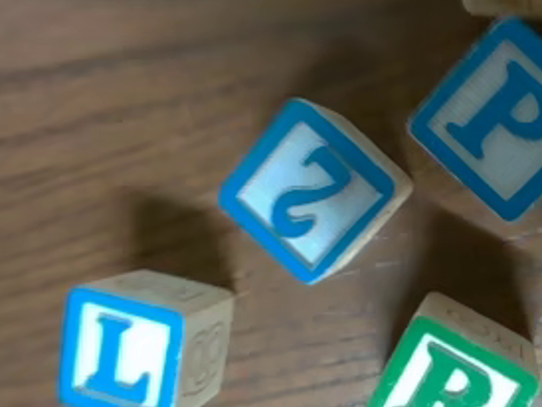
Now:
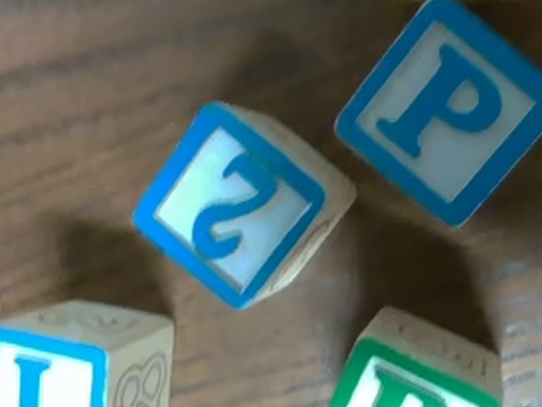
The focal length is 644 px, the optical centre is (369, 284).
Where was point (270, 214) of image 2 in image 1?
[343, 201]
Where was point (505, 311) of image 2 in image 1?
[541, 302]
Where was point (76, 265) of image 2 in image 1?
[146, 238]
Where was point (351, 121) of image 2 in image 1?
[423, 123]
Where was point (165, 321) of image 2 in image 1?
[226, 293]
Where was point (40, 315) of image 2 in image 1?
[118, 280]
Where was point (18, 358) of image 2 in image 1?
[102, 317]
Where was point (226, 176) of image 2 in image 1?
[306, 165]
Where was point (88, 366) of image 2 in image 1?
[165, 328]
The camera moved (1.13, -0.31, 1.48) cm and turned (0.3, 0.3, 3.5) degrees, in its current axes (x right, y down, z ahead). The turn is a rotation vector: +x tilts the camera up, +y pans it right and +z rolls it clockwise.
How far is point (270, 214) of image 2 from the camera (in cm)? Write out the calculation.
Same point in image 1: (343, 201)
Lens distortion: small
Without the rotation = (343, 201) rotated by (-0.3, -0.3, -3.5) degrees = (335, 206)
Disparity in x = 335 - 270 = 65 px
Pixels from centre = 335 - 369 = -34 px
Depth = (focal length * move right - pixels from centre * move ahead) / disparity = (644 * 1.13 - (-34) * 1.48) / 65 = (727.72 - (-50.32)) / 65 = 778.04 / 65 = 12.0 cm
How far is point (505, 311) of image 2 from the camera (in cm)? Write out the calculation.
Same point in image 1: (541, 302)
Lens distortion: small
Without the rotation = (541, 302) rotated by (-0.3, -0.3, -3.5) degrees = (538, 295)
Disparity in x = 538 - 505 = 33 px
Pixels from centre = 538 - 369 = 169 px
Depth = (focal length * move right - pixels from centre * move ahead) / disparity = (644 * 1.13 - 169 * 1.48) / 33 = (727.72 - 250.12) / 33 = 477.6 / 33 = 14.5 cm
